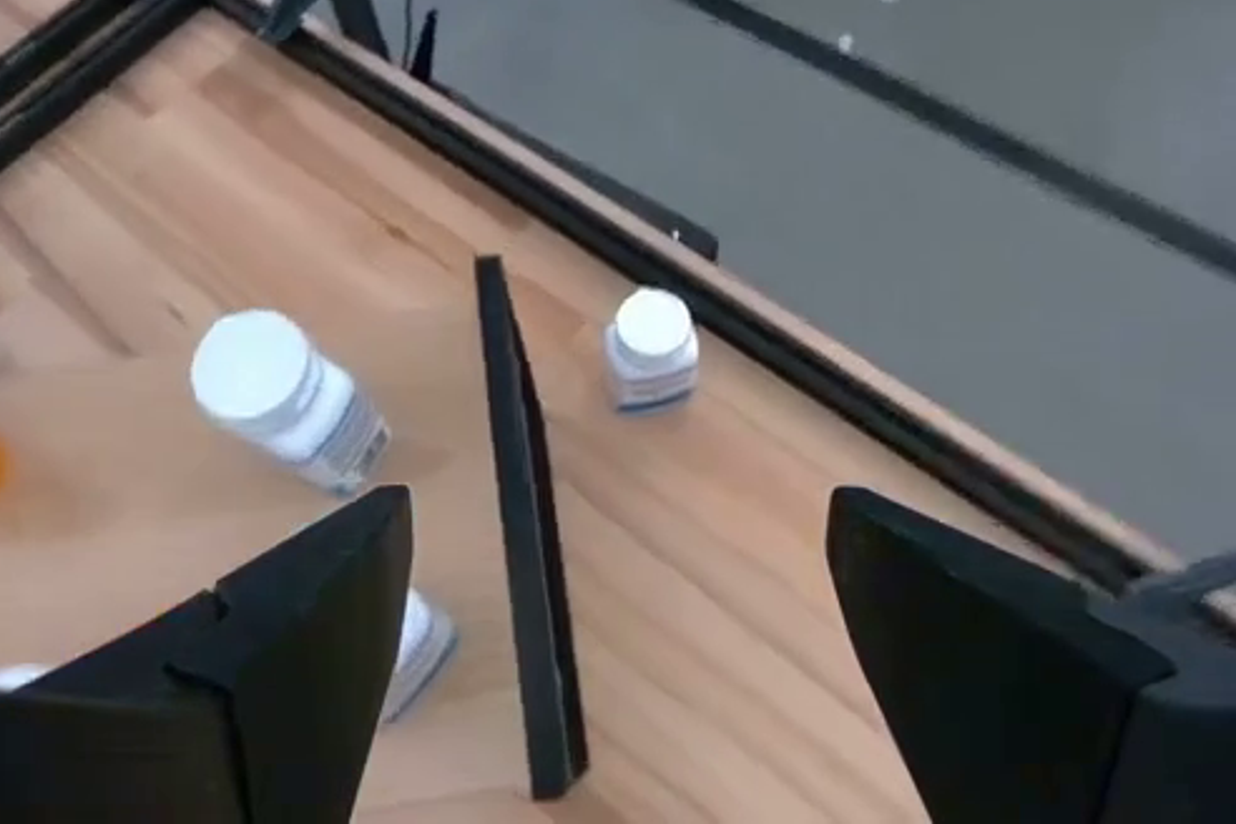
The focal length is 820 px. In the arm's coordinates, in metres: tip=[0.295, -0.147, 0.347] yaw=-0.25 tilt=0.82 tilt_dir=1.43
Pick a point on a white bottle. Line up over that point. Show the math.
White bottle: at (270, 388)
Going straight down, the gripper lands at: (648, 708)
Offset right in the image ≈ -0.115 m
Offset up in the image ≈ 0.080 m
Image right, in the arm's axes = (cos(yaw), sin(yaw)) = (cos(-0.25), sin(-0.25)) = (0.969, -0.247)
Image up, in the arm's axes = (-sin(yaw), cos(yaw)) = (0.247, 0.969)
Move = offset right × image right + offset up × image up = -0.115 × (0.969, -0.247) + 0.080 × (0.247, 0.969) = (-0.092, 0.106) m
Target = tip + move = (0.295, -0.147) + (-0.092, 0.106) = (0.203, -0.041) m
Length of the move = √((-0.092)² + 0.106²) = 0.140 m
Lined up already (within 0.02 m)? 0.140 ≥ 0.02, so no
